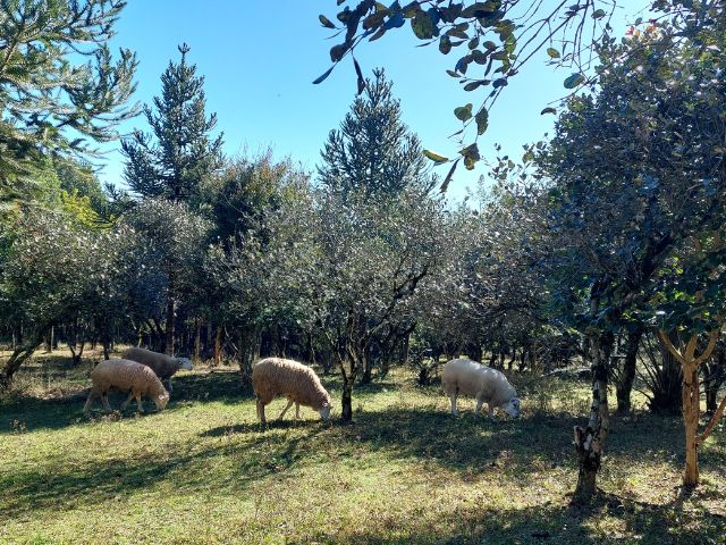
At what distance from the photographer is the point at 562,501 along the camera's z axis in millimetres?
7211

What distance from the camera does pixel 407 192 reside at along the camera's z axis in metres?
16.4

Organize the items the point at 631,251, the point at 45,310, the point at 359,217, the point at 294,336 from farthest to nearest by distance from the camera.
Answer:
1. the point at 294,336
2. the point at 45,310
3. the point at 359,217
4. the point at 631,251

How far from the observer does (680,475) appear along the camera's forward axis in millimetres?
8438

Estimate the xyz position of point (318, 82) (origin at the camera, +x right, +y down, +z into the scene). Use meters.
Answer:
(-0.17, -0.73, 1.99)

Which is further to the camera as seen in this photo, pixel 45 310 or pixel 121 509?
pixel 45 310

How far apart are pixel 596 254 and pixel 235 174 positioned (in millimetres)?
21344

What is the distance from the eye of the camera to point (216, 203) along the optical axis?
24.5 m

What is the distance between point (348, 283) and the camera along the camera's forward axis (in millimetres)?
12180

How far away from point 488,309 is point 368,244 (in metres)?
4.48

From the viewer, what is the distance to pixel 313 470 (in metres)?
9.12

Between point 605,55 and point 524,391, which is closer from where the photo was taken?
point 605,55

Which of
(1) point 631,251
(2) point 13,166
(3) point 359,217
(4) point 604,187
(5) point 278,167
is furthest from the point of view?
(5) point 278,167

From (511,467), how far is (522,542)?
11.6ft

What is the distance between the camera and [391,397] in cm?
1786

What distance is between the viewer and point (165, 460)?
400 inches

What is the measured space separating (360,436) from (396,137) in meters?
30.0

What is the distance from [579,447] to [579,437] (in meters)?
0.14

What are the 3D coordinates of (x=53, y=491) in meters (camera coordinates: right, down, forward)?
(-5.04, 3.56, 8.45)

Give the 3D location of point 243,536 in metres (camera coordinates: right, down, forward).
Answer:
(-1.41, 3.11, 6.11)

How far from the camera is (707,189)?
4.34m

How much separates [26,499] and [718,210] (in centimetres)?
1019

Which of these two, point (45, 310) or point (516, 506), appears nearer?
point (516, 506)
